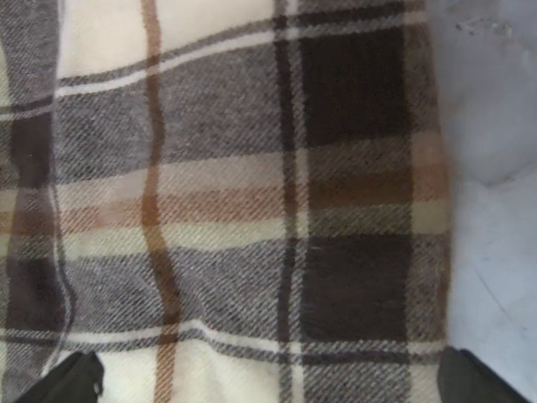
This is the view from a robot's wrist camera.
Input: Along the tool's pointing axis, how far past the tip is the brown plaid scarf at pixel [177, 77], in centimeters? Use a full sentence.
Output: Only counting the approach direction, the brown plaid scarf at pixel [177, 77] is forward of the fingertip plane by 10.7 centimeters.
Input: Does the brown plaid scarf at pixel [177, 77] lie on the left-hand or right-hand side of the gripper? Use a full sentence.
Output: Relative to my fingers, the brown plaid scarf at pixel [177, 77] is on my left.
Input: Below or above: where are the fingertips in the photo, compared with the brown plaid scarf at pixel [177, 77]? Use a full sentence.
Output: In the photo, the fingertips are below the brown plaid scarf at pixel [177, 77].
